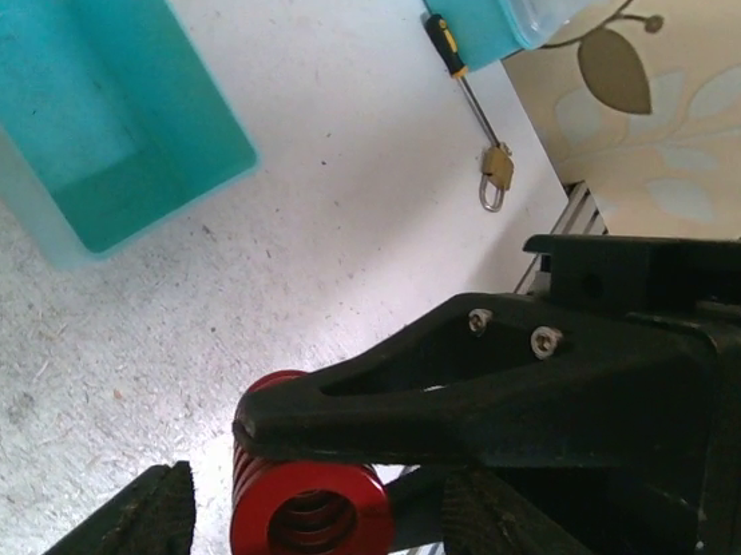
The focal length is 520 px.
The TCP reaches the large red spring after a tool-frame translation of 0.3cm left, 0.6cm down and 0.2cm back.
To be in line with the teal tray near column 79, row 95, the fingertips should slide 13.9cm left.
The scene depth at the teal tray near column 79, row 95 is 28.9cm.
To point right at the teal tray near column 79, row 95, the image-frame shift for the gripper is up.
